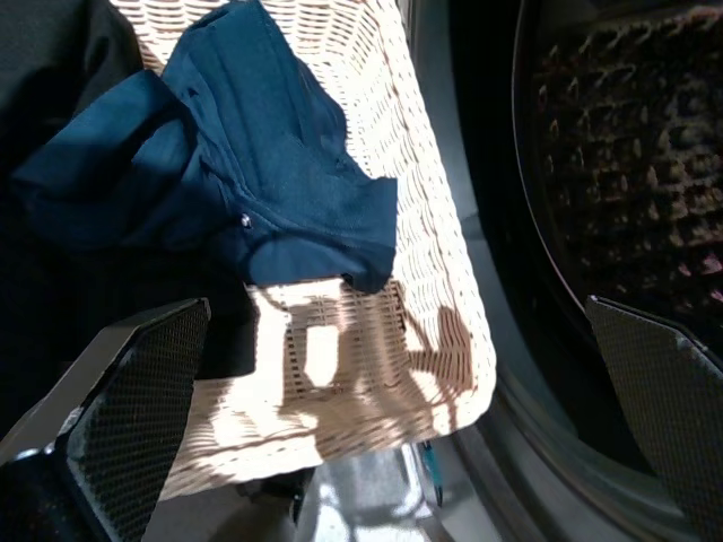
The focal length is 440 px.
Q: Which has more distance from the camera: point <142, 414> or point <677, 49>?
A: That would be point <677, 49>.
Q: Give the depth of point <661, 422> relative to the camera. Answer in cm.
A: Close to 8.2cm.
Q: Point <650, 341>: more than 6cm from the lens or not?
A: yes
